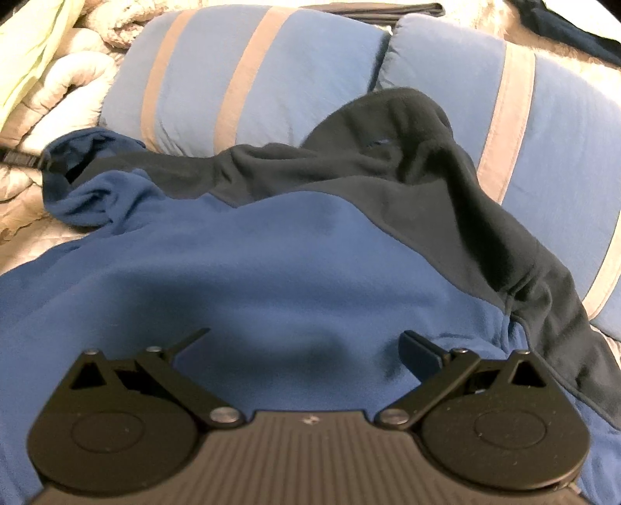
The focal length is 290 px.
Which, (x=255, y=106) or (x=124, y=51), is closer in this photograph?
(x=255, y=106)

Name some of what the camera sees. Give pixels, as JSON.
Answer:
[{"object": "bunched pale quilt", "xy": [58, 93]}]

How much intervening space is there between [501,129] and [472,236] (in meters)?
0.15

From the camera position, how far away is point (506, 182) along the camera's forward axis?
0.903 ft

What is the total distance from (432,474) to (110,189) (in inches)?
15.23

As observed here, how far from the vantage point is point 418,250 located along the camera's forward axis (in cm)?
26.2

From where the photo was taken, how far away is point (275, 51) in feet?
1.17

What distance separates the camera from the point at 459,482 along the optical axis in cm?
3.8

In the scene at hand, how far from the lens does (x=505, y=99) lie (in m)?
0.25

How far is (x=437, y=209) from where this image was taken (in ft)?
0.88

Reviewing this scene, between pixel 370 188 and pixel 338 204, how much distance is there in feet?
0.18

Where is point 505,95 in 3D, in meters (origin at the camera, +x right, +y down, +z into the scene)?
(0.241, -0.210, 0.247)

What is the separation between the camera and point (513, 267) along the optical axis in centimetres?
24.0

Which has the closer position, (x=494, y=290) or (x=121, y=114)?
(x=494, y=290)

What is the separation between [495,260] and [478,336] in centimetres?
8.2

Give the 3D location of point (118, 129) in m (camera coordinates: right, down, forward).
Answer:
(-0.424, -0.307, 0.490)

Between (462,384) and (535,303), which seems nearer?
(462,384)

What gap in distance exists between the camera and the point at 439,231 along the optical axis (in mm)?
268
